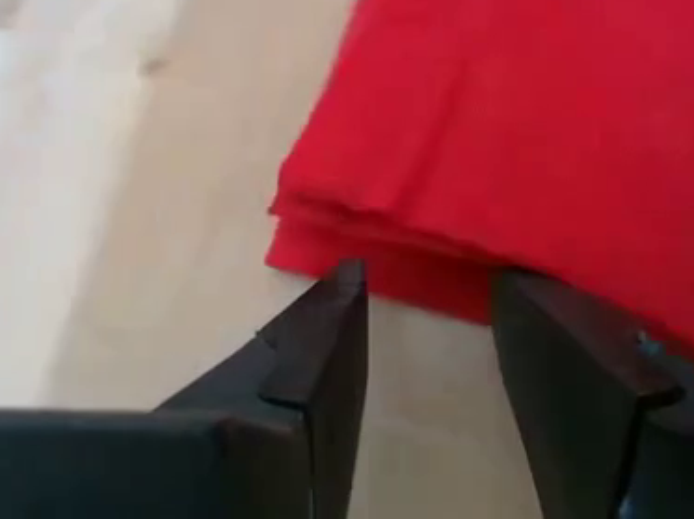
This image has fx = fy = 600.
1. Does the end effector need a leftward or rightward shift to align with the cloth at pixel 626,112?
Right.
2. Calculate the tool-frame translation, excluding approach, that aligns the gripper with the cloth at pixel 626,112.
3.9 cm to the right; 3.0 cm up.
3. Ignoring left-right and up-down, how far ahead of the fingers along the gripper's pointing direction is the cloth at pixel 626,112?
Around 1.8 cm.
